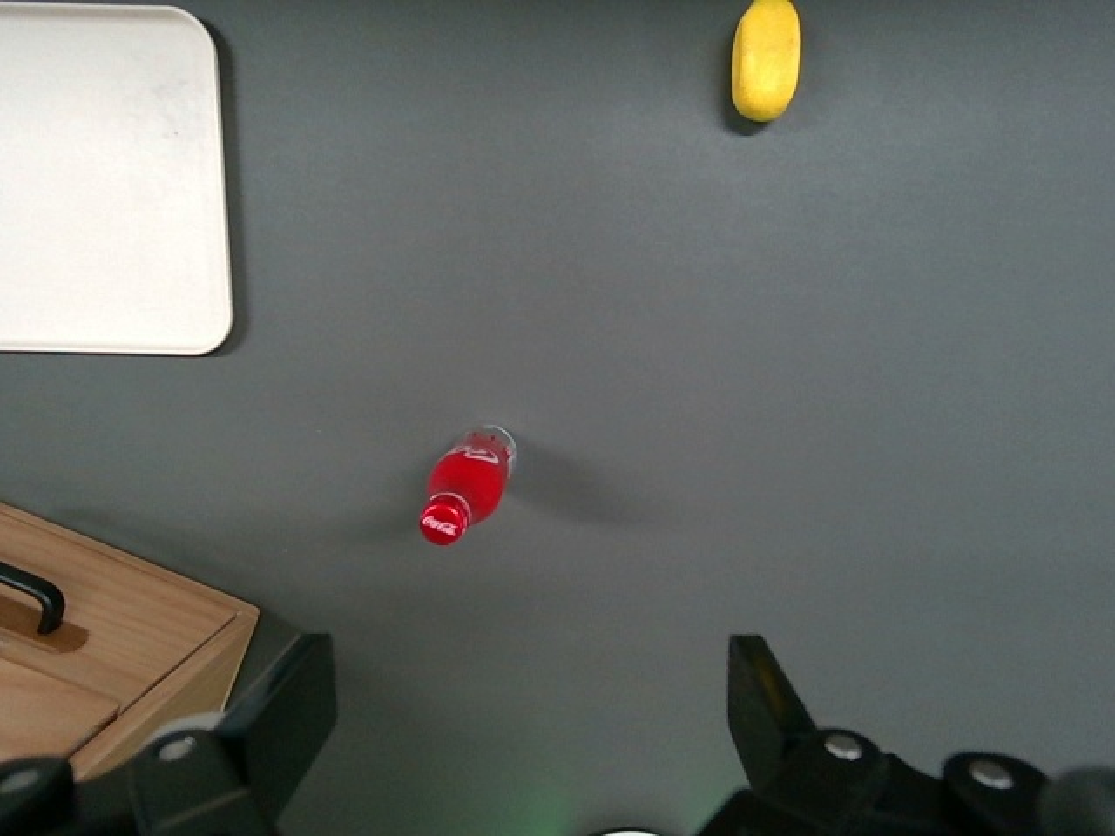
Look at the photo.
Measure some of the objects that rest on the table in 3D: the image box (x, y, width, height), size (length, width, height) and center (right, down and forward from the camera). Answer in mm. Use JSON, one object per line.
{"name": "red Coca-Cola bottle", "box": [420, 425, 96, 120], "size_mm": [48, 41, 184], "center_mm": [-59, 38, 494]}

